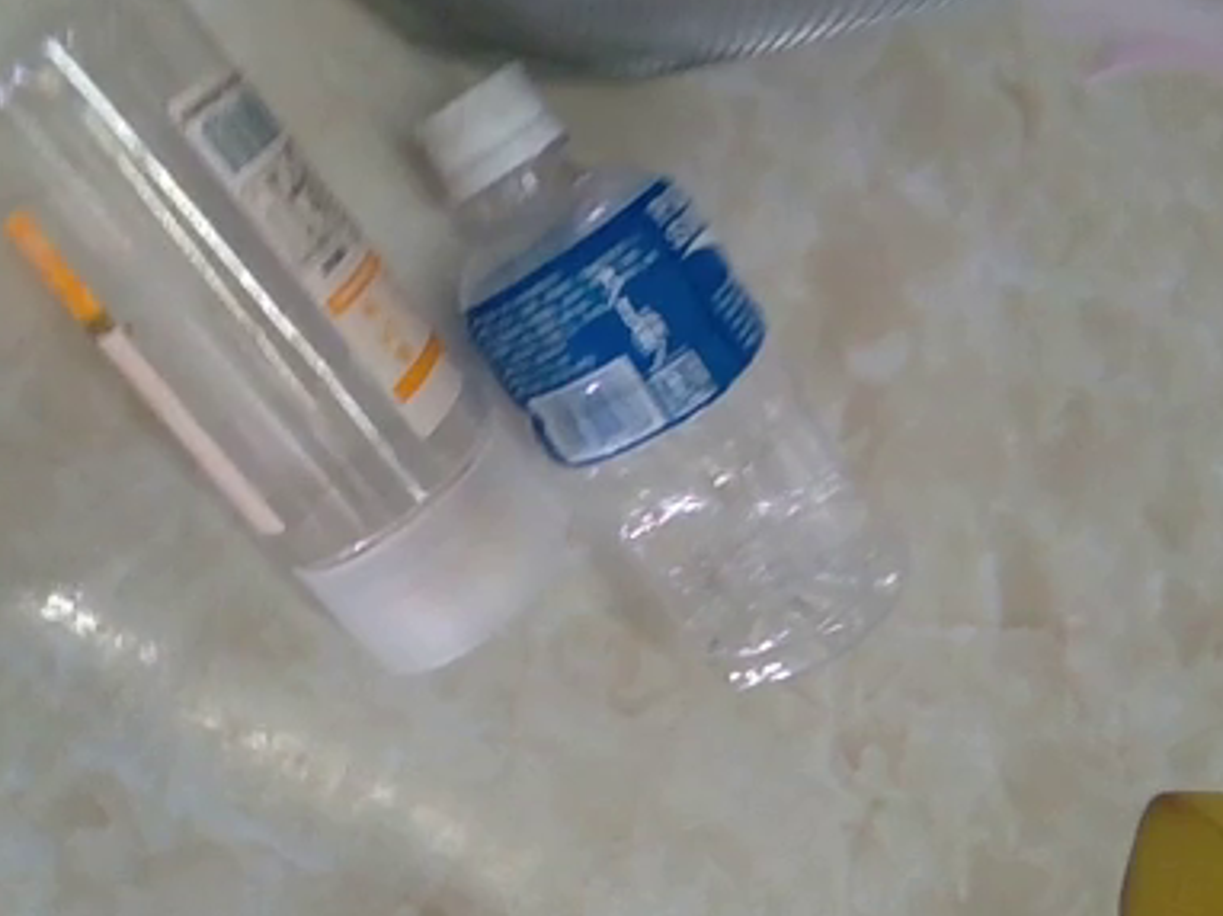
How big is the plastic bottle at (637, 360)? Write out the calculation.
Physical span: about 15.7 cm
Endpoints: (472, 90), (822, 660)
Apparent span = sqrt((822 - 472)^2 + (660 - 90)^2) = 669 px
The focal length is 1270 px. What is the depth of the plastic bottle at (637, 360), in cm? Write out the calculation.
Depth = focal length * physical span / apparent span = 1270 * 15.7 / 669 = 29.8 cm
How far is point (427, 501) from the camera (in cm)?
26.4
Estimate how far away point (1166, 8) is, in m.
0.165
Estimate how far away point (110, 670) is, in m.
0.289
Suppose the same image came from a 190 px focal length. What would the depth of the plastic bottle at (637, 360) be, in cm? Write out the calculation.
Depth = focal length * physical span / apparent span = 190 * 15.7 / 669 = 4.5 cm
